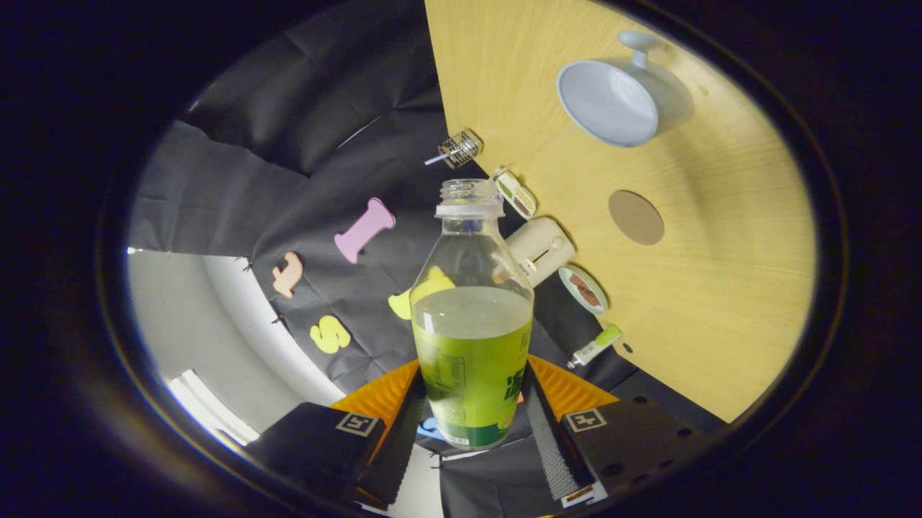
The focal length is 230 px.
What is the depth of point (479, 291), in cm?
9.9
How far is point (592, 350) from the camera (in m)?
0.61
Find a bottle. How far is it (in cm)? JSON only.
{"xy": [472, 293], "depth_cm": 9.8}
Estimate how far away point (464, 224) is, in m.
0.10
